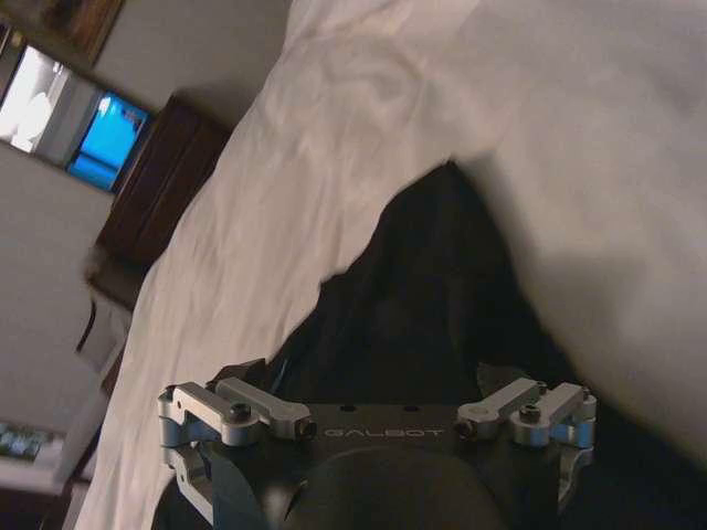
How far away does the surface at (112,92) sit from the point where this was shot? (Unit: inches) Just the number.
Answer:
116.1
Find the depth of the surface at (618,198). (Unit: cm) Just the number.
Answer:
23.4
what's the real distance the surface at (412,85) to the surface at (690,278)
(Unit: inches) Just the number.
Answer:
15.3
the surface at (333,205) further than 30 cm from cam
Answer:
Yes
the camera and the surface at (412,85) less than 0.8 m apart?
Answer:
Yes
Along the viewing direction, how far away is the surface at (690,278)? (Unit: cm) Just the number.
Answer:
19.2
